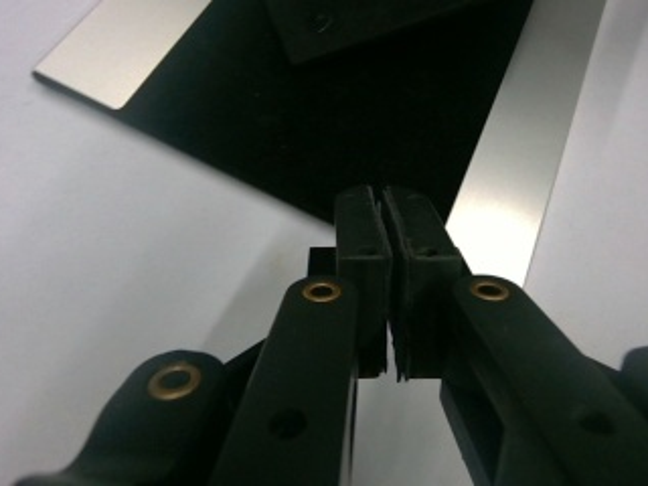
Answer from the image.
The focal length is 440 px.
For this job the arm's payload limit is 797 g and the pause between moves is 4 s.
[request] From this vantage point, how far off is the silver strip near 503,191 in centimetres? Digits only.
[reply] 14.6
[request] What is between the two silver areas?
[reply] A flat black area
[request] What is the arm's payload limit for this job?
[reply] The arm's payload limit is 797 g.
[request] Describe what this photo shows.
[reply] A dark robot gripper reaches in from the bottom of the view over a pale, plain surface. Ahead of it is a flat item with dark and shiny metallic parts, and another dark object is partly visible at the top edge.
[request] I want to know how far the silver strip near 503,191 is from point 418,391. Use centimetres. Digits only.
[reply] 7.3
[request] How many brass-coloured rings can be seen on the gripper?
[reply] Three brass-coloured rings can be seen.
